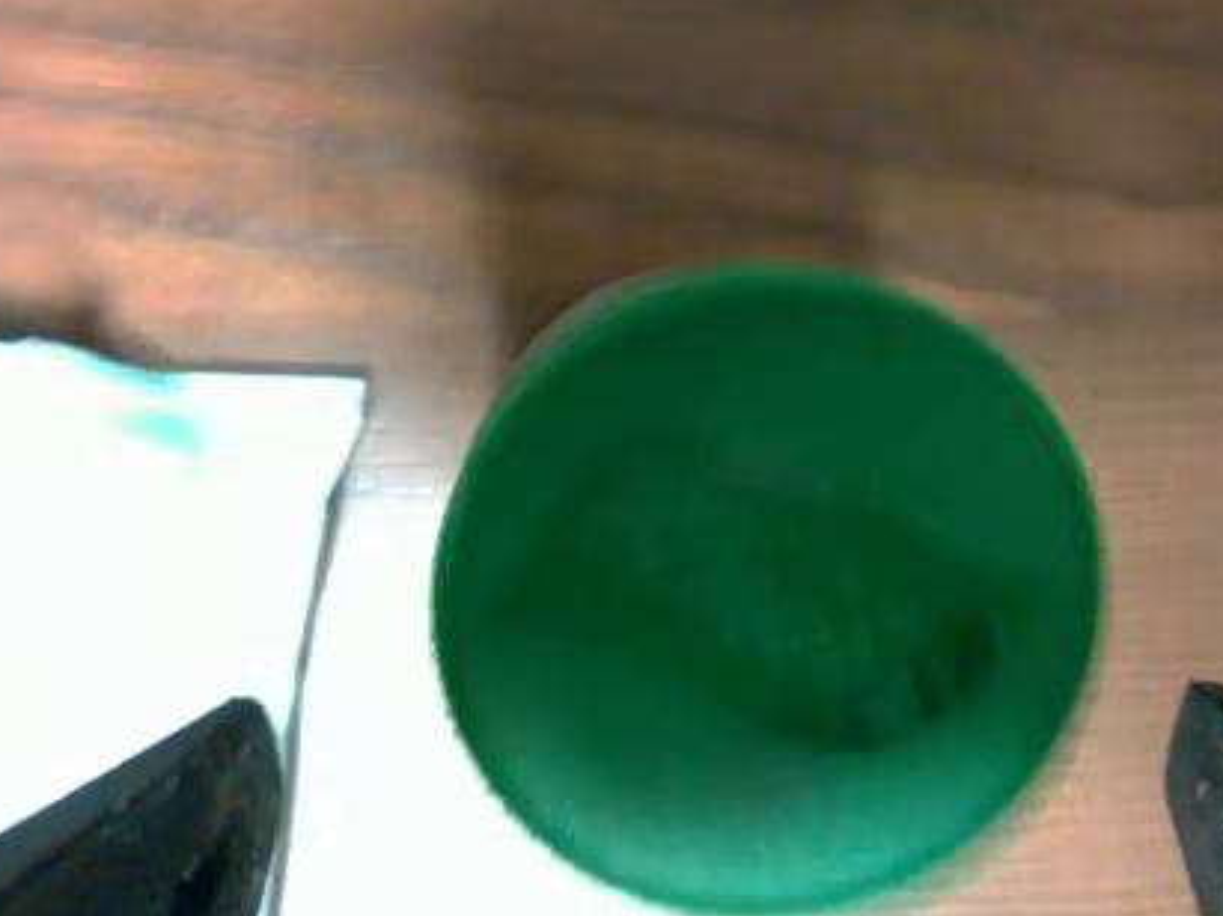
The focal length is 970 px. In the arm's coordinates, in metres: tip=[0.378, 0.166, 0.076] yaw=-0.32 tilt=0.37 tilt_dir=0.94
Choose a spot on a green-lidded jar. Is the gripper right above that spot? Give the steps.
Green-lidded jar: pixel (766, 578)
Where the gripper would land: (706, 781)
Offset right in the image ≈ 0.005 m
Offset up in the image ≈ 0.021 m
Image right, in the arm's axes = (cos(yaw), sin(yaw)) = (cos(-0.32), sin(-0.32)) = (0.949, -0.315)
Image up, in the arm's axes = (-sin(yaw), cos(yaw)) = (0.315, 0.949)
Move = offset right * image right + offset up * image up = 0.005 * (0.949, -0.315) + 0.021 * (0.315, 0.949) = (0.011, 0.018) m
New position = tip + move = (0.378, 0.166) + (0.011, 0.018) = (0.389, 0.184) m
Length of the move = sqrt(0.011^2 + 0.018^2) = 0.021 m
Lined up (within 0.02 m)? 0.021 >= 0.02, so no
